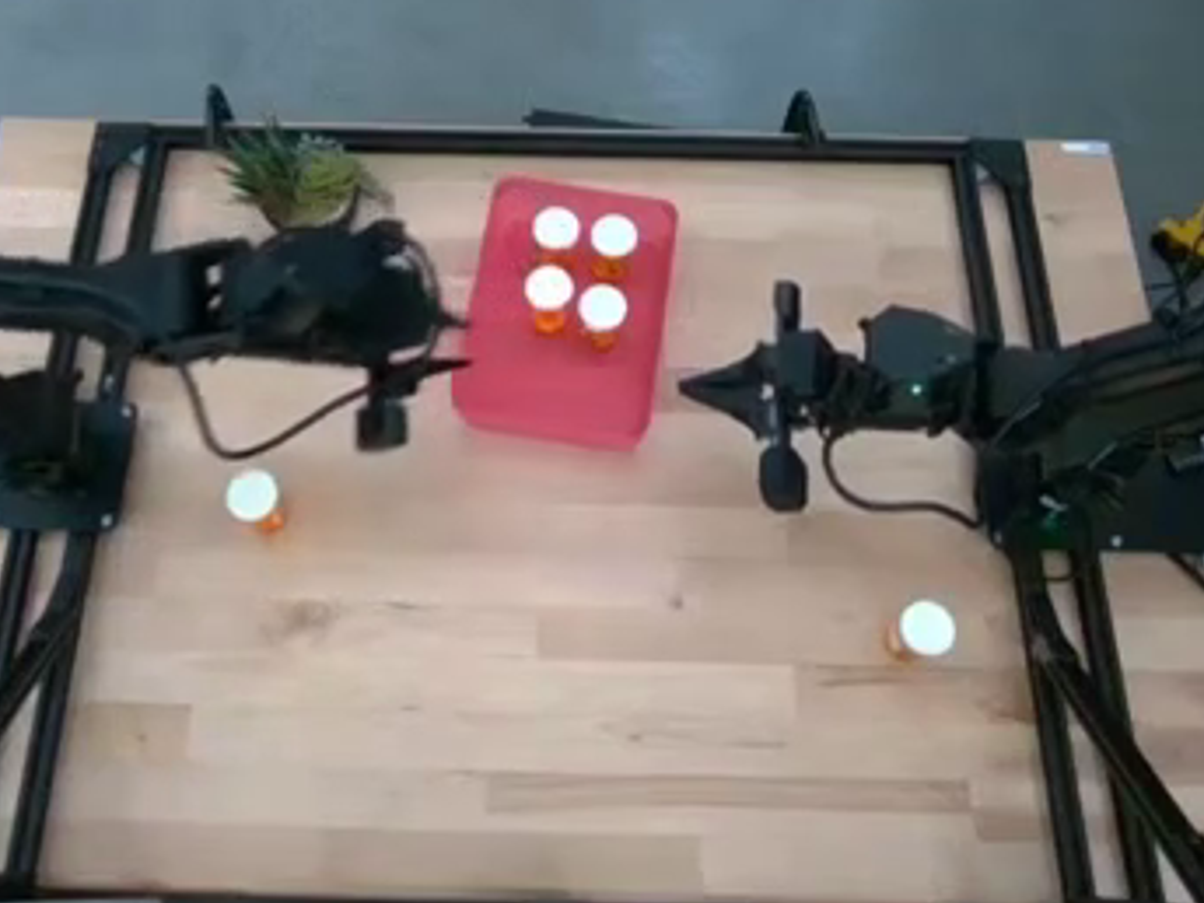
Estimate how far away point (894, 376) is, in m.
0.813
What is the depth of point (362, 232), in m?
0.901
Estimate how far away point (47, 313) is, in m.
0.731
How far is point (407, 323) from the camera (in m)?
0.805
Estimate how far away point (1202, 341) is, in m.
0.733
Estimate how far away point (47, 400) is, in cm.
91.0
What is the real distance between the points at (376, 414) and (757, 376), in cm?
31.7
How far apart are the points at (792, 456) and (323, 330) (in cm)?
37.6
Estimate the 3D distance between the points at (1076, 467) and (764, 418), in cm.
25.5
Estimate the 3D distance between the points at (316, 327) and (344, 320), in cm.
2.3
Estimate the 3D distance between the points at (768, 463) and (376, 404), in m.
0.309
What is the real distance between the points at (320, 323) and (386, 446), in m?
0.105
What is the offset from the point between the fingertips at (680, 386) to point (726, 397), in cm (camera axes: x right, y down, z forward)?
3.4, 0.7, -2.6
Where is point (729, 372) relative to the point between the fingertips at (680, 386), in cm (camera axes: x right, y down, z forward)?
3.9, -1.3, -1.8
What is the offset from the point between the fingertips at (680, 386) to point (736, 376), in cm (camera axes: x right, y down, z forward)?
4.4, -1.0, -2.2
